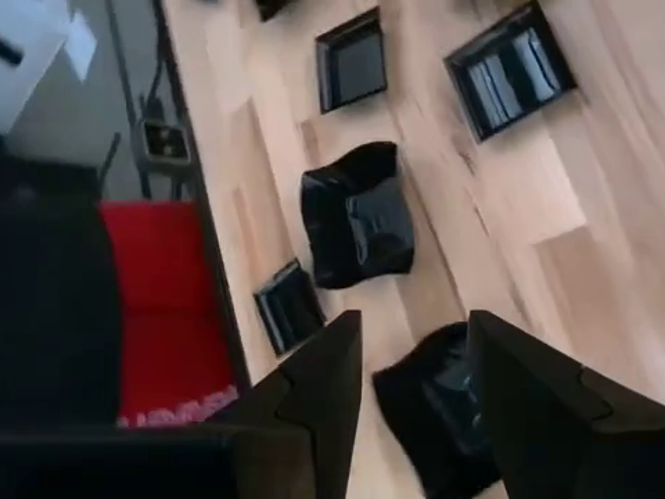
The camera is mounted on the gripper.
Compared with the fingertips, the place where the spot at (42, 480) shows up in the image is lower.
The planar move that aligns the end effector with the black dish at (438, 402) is 28 mm to the right and 139 mm down.
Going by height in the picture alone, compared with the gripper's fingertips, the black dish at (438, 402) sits lower.
